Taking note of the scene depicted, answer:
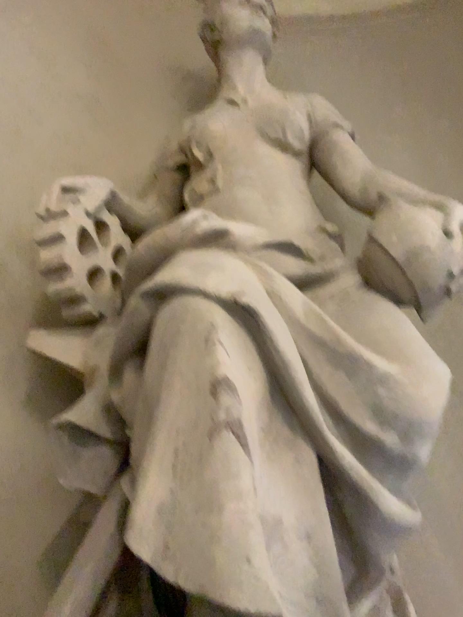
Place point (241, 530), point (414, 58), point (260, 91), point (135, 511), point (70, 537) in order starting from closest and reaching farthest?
point (241, 530), point (135, 511), point (70, 537), point (260, 91), point (414, 58)

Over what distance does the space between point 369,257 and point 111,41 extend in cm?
221

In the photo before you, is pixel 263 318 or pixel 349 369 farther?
pixel 349 369

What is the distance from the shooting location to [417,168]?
2857mm

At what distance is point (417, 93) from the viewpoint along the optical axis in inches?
120

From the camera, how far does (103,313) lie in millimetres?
1868

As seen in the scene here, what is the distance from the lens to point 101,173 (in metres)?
2.65

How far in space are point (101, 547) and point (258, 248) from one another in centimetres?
97

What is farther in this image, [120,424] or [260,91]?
[260,91]

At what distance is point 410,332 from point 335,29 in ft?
9.02

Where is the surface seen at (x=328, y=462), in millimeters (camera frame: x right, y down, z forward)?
(222, 363, 1201)

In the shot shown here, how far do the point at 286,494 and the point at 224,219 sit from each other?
3.65ft

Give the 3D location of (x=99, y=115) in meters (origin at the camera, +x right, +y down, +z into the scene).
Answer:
(-0.71, -1.02, 2.75)

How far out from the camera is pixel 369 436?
133 cm

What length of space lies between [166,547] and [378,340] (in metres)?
0.77

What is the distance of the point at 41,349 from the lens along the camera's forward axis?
1885mm

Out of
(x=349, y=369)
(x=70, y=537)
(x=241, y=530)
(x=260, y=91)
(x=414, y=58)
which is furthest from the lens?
(x=414, y=58)

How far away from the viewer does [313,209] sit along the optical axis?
2.15 metres

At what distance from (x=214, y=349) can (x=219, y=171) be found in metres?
1.27

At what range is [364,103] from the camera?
123 inches

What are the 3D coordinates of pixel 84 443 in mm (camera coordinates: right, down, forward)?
(-442, 408, 1543)

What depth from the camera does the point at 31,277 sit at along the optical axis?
7.50 feet

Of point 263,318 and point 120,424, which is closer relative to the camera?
point 263,318
